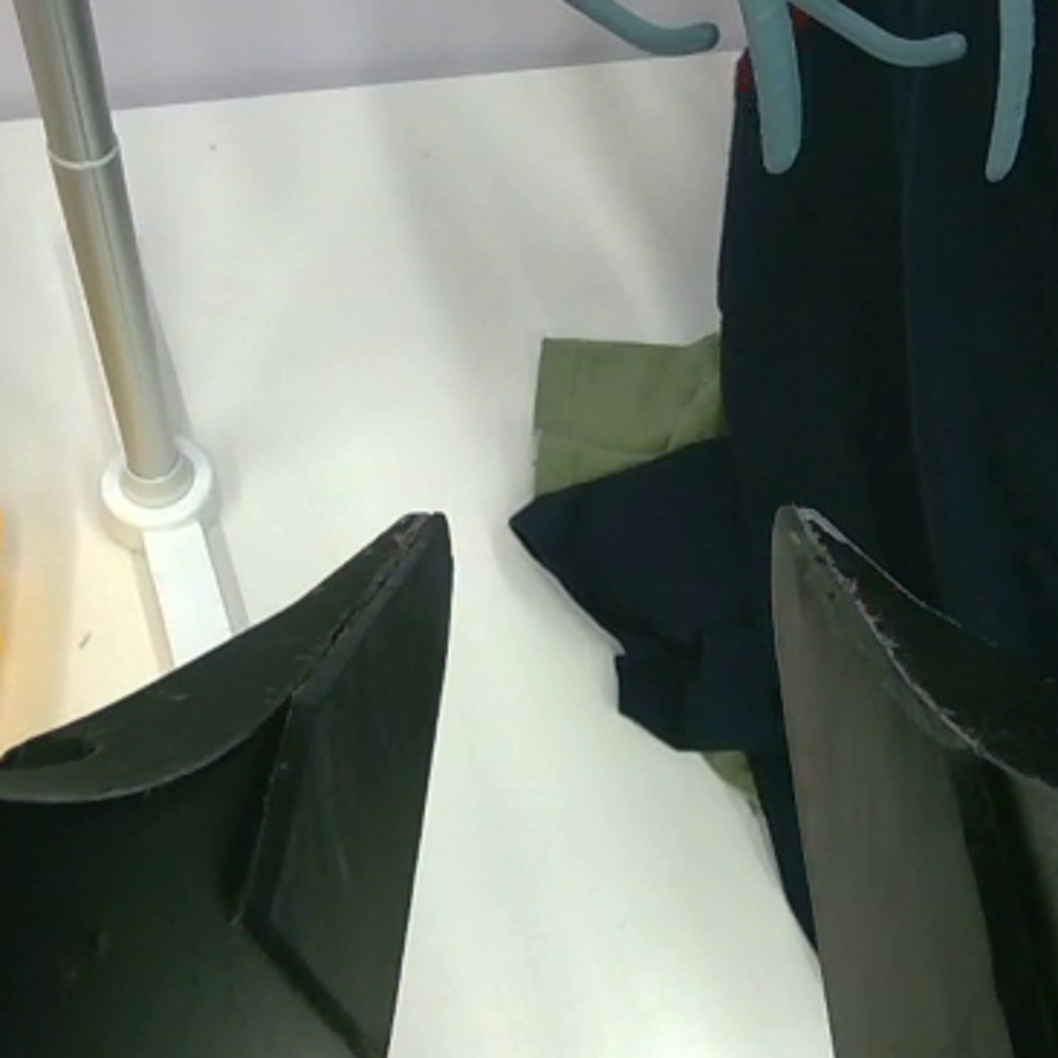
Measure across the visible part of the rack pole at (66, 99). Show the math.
Real span ≈ 2.2 cm
Opposite edges: (38, 106), (106, 90)
Apparent span = √((106 − 38)² + (106 − 90)²) = 70 px
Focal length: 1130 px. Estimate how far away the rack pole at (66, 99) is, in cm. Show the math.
Depth = focal length × real span ÷ apparent span = 1130 × 2.2 ÷ 70 = 35.5 cm
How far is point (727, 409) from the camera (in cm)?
60.3
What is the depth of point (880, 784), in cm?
9.0
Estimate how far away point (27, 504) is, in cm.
58.7
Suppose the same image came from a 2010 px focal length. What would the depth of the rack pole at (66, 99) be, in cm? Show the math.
Depth = focal length × real span ÷ apparent span = 2010 × 2.2 ÷ 70 = 63.2 cm
